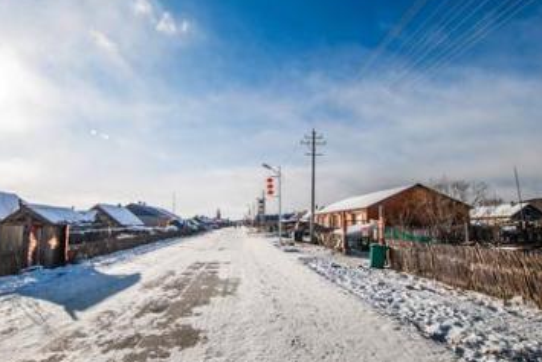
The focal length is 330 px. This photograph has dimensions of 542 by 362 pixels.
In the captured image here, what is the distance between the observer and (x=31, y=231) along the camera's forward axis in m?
14.1

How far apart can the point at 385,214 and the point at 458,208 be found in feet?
26.0

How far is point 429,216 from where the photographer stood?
120 ft

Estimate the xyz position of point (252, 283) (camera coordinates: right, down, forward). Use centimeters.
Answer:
(-68, 352, 1083)

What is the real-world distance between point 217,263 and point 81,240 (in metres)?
22.4

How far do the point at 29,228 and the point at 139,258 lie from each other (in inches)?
245

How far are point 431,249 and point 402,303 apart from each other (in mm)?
4709

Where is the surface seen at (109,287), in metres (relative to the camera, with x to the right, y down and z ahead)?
(-5.21, 3.48, 9.91)

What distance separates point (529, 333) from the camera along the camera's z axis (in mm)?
6300

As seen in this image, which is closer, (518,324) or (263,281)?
(518,324)

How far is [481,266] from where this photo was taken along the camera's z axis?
10192mm

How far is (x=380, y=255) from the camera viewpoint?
50.3ft

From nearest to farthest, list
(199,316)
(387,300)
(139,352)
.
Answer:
(139,352) < (199,316) < (387,300)

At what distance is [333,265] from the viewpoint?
16322 mm

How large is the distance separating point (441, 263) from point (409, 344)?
24.4 ft

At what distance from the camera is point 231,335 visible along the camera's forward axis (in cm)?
571

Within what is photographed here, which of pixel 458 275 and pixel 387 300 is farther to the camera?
pixel 458 275

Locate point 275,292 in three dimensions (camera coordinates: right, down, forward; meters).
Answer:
(0.08, 3.32, 9.42)

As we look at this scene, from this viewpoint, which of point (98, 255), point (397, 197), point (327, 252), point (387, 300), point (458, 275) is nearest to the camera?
point (387, 300)

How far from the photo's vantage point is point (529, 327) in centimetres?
671

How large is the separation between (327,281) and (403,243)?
4750mm

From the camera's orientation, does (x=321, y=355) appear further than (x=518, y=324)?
No

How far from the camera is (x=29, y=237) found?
13928mm
